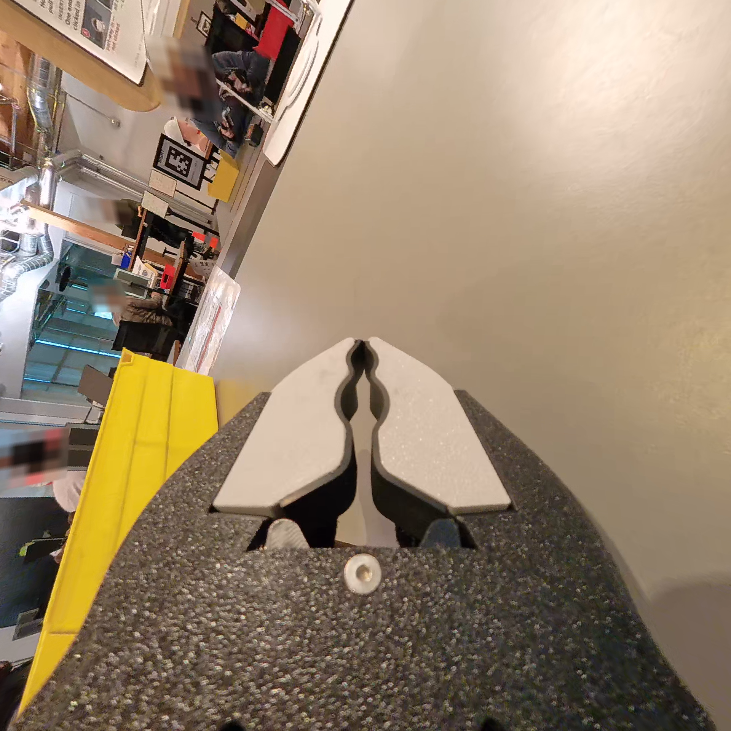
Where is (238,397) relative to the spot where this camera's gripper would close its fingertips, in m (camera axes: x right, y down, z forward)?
(-0.138, 0.045, 0.189)

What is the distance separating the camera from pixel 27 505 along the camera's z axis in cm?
422.3

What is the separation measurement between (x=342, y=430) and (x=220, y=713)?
0.052 m

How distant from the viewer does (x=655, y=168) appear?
0.091 metres

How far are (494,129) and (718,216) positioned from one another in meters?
0.100

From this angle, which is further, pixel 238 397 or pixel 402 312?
pixel 238 397

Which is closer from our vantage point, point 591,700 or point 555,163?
point 591,700

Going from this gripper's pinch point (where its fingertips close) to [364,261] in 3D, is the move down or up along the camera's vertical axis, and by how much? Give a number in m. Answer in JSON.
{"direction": "up", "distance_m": 0.058}

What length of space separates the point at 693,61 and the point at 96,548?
0.356 metres

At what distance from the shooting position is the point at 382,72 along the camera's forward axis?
0.244 meters

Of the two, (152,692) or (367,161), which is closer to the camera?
(152,692)

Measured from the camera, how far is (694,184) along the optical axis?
0.083 m

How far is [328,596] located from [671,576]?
0.080 metres

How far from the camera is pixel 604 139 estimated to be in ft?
0.341

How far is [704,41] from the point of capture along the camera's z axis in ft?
0.290

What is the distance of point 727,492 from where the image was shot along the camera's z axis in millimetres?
67

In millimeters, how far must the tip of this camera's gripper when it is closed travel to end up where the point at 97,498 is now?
232

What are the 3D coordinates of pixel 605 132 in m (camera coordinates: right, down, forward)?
(0.081, -0.079, 0.104)

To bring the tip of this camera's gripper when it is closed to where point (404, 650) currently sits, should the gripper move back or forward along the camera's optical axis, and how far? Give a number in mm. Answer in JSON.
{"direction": "back", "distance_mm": 102}

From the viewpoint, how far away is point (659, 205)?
3.46 inches

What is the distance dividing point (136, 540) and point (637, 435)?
11.8cm

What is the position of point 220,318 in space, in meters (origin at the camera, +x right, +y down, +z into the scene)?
(-0.226, -0.073, 0.478)

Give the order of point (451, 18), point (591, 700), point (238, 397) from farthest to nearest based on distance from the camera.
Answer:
point (238, 397)
point (451, 18)
point (591, 700)

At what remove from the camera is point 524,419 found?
0.103m

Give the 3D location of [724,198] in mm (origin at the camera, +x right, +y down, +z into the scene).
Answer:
(91, -42, 78)

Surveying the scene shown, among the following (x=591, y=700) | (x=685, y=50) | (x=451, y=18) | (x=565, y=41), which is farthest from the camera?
(x=451, y=18)

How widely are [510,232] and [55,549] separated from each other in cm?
367.6
